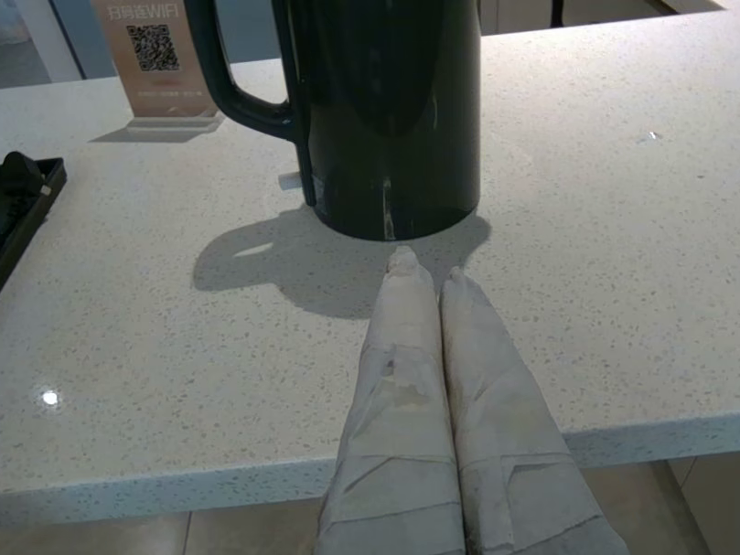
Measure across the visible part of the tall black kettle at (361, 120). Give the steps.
Physical size ≈ 17.2 cm
Edges: (233, 120), (478, 120)
Size in pixels = 478 - 233 = 245 px
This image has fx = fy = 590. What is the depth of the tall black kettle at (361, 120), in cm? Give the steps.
Distance from the camera = focal length * physical size / size in pixels = 590 * 17.2 / 245 = 41.4 cm
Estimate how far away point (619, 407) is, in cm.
32.8
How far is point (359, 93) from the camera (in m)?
0.37
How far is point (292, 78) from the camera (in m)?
0.40
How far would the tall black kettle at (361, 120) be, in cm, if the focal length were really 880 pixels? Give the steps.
Distance from the camera = focal length * physical size / size in pixels = 880 * 17.2 / 245 = 61.8 cm
